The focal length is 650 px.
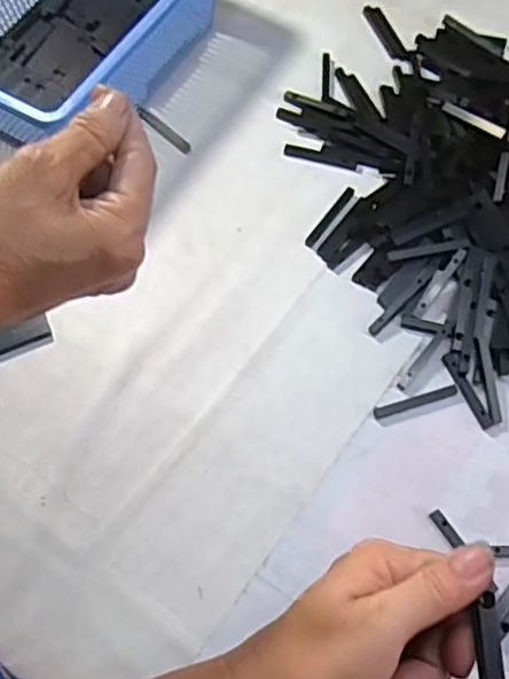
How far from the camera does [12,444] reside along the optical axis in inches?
22.06

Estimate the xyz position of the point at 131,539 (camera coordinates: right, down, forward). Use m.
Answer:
(-0.103, 0.168, 0.520)

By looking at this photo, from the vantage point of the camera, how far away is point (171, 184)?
0.694m

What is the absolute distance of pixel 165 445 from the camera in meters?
0.556

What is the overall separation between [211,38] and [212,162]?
0.587ft

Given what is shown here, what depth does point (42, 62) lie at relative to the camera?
2.527 ft

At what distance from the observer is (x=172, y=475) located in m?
0.544

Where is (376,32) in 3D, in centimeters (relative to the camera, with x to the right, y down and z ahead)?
(13.7, -34.0, 79.3)

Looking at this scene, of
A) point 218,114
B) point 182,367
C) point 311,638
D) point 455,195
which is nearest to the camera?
point 311,638

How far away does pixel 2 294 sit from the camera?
0.819 feet

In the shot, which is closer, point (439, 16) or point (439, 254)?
point (439, 254)

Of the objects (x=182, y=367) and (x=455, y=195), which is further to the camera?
(x=455, y=195)

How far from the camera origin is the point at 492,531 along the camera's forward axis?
515mm

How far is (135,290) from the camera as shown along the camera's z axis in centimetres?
62.5

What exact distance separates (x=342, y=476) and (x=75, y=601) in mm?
243

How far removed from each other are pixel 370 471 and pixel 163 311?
24.2 cm

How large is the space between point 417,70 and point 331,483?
1.564 feet

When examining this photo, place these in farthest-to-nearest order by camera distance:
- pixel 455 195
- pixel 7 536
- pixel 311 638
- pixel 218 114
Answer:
1. pixel 218 114
2. pixel 455 195
3. pixel 7 536
4. pixel 311 638

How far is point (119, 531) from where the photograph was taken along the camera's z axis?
0.524m

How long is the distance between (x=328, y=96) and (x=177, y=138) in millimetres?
169

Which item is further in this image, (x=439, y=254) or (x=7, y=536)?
(x=439, y=254)

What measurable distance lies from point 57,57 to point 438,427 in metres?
0.583

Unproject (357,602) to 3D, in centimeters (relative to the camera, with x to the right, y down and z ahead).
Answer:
(4.1, 10.6, 24.7)
